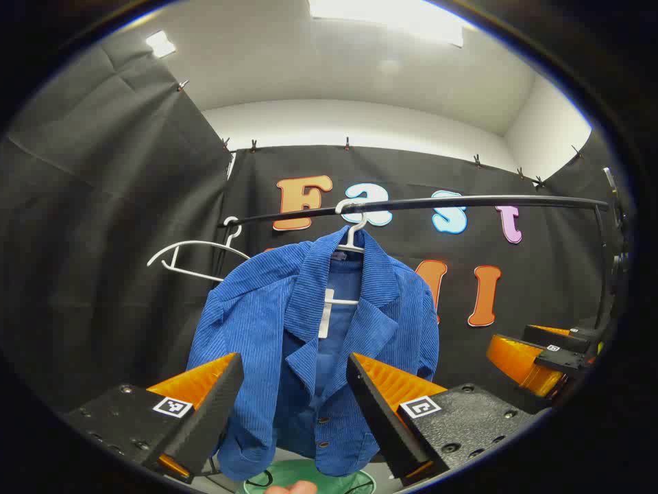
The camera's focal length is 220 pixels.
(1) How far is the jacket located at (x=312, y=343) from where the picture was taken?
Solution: 10.7 in.
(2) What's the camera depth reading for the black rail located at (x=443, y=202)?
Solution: 11.9 in.
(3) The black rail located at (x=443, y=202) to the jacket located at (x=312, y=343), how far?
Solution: 11.9 in.
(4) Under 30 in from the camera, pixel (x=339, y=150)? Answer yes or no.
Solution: No.
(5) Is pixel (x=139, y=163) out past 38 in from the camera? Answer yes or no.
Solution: No.
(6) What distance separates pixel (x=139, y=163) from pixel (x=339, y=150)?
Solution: 36.4 in.
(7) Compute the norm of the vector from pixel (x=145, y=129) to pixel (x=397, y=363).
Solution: 40.1 in.
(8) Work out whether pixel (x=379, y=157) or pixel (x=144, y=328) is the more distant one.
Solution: Pixel (x=379, y=157).
